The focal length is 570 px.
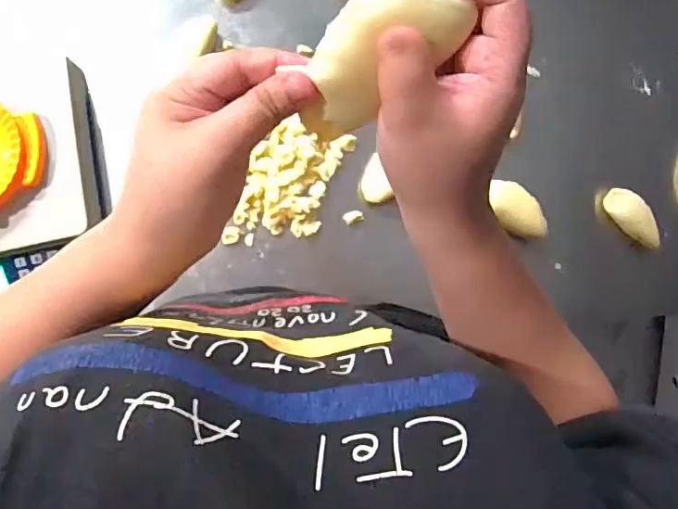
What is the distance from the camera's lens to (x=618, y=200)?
58.4 centimetres

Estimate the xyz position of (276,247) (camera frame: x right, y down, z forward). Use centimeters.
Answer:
(-5.8, -0.6, 52.5)

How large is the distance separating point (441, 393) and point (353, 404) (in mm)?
35

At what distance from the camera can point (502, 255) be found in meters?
0.268

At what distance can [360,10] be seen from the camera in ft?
0.688

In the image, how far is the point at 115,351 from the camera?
0.196 metres

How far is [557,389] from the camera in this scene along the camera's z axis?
299mm

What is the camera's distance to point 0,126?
1.326 ft

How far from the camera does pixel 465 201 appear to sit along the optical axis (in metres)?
0.246

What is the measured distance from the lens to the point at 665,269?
5.119ft

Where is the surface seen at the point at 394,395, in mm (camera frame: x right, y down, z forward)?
(22, 53, 213)

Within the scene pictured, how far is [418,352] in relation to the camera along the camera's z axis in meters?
0.238

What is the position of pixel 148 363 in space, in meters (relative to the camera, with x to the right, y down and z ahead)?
(-0.068, 0.039, 0.195)
